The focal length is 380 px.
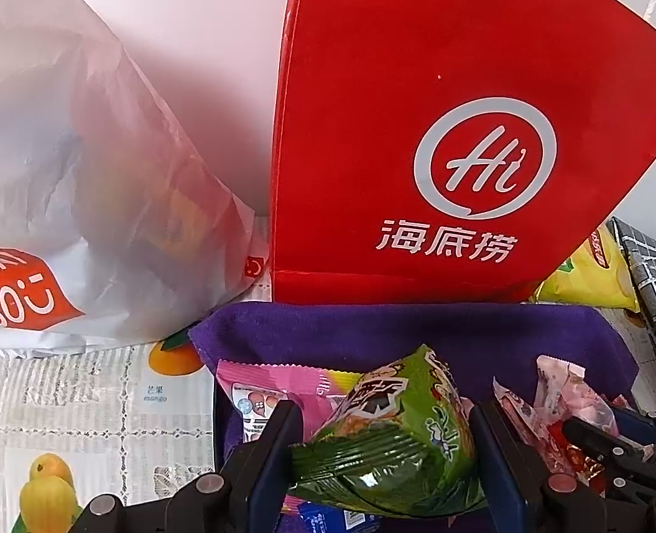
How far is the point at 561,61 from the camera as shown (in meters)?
0.137

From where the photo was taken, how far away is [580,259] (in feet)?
1.050

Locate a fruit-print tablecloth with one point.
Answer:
[75,428]

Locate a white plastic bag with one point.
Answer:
(32,153)

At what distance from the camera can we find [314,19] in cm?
13.0

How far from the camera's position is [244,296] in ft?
0.977

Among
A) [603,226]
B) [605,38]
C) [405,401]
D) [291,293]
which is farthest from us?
[603,226]

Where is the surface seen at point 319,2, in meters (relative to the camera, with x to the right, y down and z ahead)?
(-0.008, -0.103, 0.124)

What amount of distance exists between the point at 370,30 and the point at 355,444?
14.9 centimetres

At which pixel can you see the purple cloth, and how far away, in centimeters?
(342, 334), 26.6 centimeters

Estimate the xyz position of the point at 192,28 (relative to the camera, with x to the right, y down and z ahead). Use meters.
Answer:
(-0.102, -0.171, 0.223)

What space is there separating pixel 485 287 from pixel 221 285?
196mm

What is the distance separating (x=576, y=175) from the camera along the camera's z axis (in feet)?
0.627

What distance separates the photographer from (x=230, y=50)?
9.49 inches

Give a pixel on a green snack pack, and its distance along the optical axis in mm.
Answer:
[392,440], 84 mm

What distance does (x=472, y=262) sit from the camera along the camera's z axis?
253 millimetres

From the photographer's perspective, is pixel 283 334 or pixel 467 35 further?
pixel 283 334

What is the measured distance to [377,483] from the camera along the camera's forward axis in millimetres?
83

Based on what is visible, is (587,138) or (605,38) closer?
(605,38)

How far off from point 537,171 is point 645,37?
0.106 m

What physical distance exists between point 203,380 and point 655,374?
0.459 m
